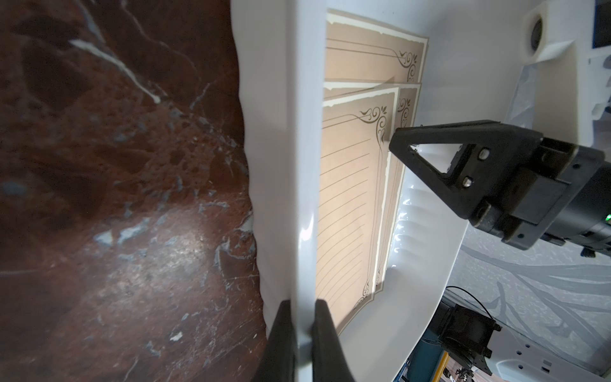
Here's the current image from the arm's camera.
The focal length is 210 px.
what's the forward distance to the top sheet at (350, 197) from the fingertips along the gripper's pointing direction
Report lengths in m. Approx. 0.100 m
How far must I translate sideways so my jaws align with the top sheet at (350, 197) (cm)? 4.0 cm right
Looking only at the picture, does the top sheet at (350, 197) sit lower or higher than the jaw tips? Higher
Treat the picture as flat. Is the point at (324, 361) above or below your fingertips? Below
